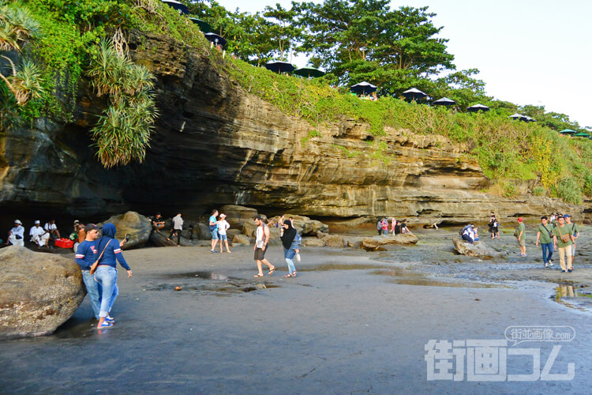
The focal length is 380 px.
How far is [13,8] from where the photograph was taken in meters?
12.2

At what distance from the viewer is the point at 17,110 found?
12.5 meters

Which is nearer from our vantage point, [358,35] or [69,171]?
[69,171]

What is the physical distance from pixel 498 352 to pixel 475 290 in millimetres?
4863

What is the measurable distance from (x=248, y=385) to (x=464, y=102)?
50.4 m

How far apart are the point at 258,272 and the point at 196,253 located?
5331 mm

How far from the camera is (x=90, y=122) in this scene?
16.2 meters

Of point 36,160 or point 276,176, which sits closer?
point 36,160

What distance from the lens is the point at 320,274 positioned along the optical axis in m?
12.2

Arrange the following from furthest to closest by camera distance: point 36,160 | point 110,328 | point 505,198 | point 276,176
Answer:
1. point 505,198
2. point 276,176
3. point 36,160
4. point 110,328

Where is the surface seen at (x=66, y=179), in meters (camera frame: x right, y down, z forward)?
(-10.37, -0.80, 16.98)

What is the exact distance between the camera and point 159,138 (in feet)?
68.9

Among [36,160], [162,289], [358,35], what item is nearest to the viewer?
[162,289]

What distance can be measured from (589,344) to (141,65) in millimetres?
17663

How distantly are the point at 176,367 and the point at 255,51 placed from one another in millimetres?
39614

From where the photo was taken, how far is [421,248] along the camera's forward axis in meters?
21.4

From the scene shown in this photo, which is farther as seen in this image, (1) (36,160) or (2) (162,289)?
(1) (36,160)

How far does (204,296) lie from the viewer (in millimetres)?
8500

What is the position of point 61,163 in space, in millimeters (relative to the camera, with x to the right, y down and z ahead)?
(-10012, -1435, 16062)

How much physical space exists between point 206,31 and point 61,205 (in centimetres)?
1845

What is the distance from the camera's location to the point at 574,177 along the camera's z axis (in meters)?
44.0

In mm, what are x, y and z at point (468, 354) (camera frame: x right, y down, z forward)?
(2293, 2083, 4992)

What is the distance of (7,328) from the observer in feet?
17.9
